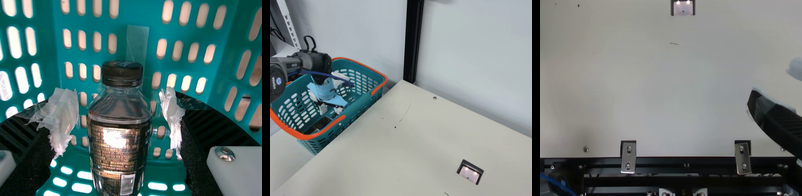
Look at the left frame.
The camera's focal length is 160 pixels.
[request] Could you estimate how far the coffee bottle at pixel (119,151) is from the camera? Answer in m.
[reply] 0.152 m
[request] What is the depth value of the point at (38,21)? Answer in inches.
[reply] 6.3 in
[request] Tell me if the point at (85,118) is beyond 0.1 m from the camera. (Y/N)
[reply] Y
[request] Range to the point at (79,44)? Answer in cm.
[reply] 18.7 cm
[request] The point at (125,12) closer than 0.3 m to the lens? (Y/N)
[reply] Y
